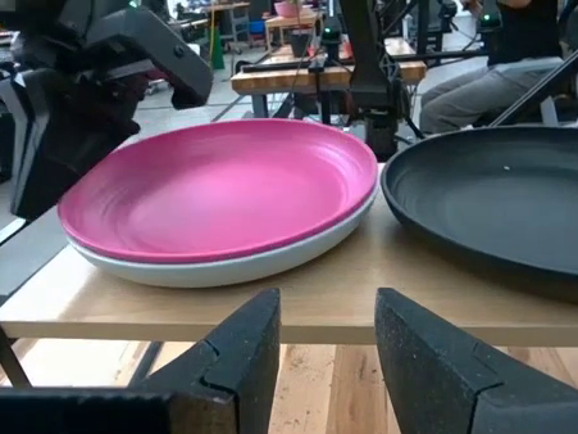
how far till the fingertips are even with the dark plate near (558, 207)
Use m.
roughly 0.16 m

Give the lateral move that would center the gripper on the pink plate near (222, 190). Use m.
0.06 m to the left

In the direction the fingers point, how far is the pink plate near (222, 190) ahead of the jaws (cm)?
roughly 20 cm

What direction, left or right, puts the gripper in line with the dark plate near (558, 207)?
right

